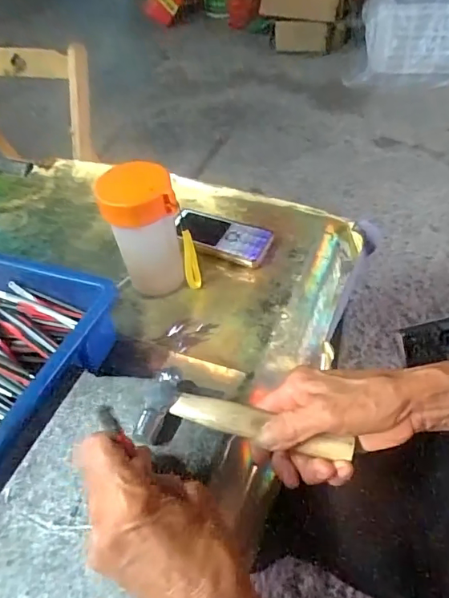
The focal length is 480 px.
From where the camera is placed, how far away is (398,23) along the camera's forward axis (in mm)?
2003

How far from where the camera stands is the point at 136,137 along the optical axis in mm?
1755

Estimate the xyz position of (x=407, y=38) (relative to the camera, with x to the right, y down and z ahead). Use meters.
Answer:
(0.759, -1.078, 1.989)

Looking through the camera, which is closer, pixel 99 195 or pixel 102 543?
pixel 102 543

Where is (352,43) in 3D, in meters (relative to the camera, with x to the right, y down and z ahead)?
(0.543, -1.084, 2.037)

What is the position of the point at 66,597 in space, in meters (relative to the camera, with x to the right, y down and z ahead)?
(-0.093, 0.177, 0.285)

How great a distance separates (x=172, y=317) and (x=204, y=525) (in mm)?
285

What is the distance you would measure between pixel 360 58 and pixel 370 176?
2.644 ft

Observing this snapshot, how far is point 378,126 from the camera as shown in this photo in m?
1.783

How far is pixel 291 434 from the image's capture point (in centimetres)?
31.4

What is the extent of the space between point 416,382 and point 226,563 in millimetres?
157

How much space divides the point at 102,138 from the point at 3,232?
3.828ft

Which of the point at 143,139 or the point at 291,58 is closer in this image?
the point at 143,139

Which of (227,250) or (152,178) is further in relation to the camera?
(227,250)

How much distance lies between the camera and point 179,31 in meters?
2.566

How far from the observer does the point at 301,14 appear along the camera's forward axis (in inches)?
82.38

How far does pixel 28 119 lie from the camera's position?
1.227 m

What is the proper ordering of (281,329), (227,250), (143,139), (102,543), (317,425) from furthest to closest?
(143,139) → (227,250) → (281,329) → (317,425) → (102,543)

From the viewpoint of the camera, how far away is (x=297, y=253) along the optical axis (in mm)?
551

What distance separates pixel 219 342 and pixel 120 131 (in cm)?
143.1

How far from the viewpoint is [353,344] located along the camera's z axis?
3.682 feet

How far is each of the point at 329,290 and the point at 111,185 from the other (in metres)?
0.255

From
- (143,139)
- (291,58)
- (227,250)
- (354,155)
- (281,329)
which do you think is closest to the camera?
(281,329)
